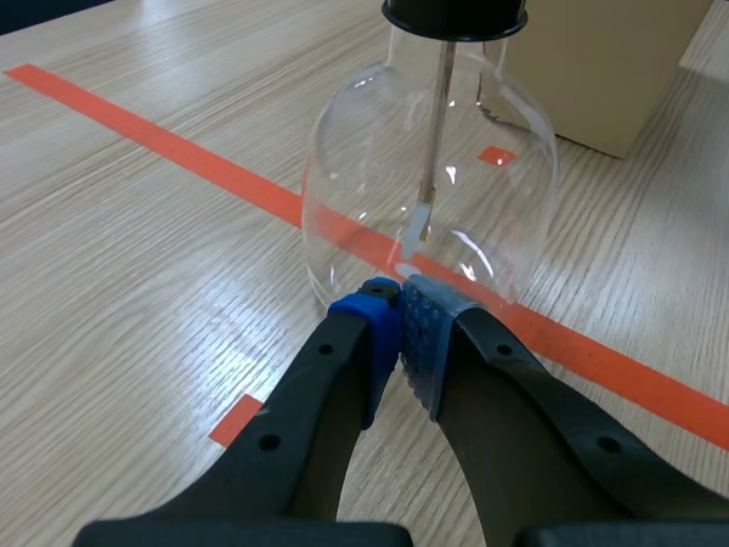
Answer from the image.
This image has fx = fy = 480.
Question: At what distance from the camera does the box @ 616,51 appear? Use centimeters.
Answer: I'd estimate 26.1 centimeters.

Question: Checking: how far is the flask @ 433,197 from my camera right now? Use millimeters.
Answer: It's 151 millimeters away.

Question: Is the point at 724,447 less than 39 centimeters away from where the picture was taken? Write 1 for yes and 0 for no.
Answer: 1

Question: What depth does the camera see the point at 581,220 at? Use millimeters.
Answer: 253 millimeters.

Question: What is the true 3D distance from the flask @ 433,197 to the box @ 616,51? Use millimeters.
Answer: approx 188 millimeters

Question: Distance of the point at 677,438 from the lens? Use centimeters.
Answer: The point at 677,438 sits about 17.2 centimeters away.

